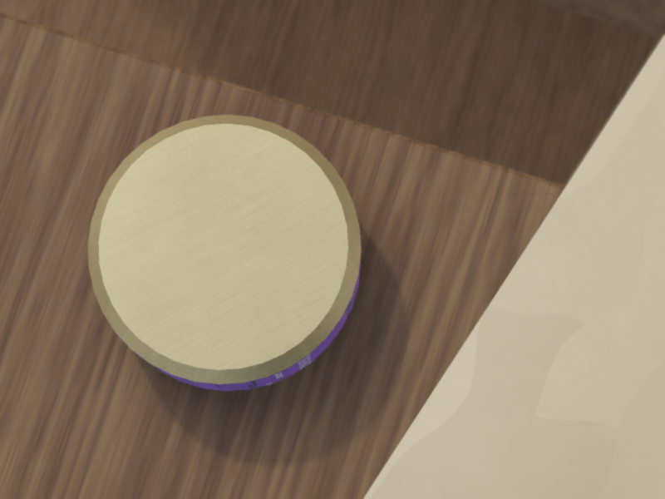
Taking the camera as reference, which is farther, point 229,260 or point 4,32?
point 4,32

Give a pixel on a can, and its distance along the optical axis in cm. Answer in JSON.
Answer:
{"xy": [225, 252], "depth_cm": 43.9}

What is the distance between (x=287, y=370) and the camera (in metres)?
0.44

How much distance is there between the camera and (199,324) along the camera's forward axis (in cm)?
43.5

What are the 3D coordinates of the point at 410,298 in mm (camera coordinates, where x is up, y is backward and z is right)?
(-16, -471, 26)

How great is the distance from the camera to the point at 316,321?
43.5 cm

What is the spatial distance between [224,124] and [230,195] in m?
0.02

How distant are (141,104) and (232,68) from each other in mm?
797

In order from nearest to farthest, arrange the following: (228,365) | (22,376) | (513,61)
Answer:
1. (228,365)
2. (22,376)
3. (513,61)

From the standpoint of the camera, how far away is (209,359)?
0.43 meters

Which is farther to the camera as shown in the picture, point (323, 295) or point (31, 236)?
point (31, 236)

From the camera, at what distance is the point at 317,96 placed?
49.89 inches

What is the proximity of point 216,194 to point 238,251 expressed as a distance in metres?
0.02

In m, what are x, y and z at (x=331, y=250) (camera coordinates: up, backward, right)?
(0.000, -0.439, 0.000)

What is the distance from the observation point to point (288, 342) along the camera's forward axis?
434 millimetres

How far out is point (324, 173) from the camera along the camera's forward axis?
0.44 m

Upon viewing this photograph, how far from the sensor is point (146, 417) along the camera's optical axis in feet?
1.53

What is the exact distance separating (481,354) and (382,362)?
0.107 ft
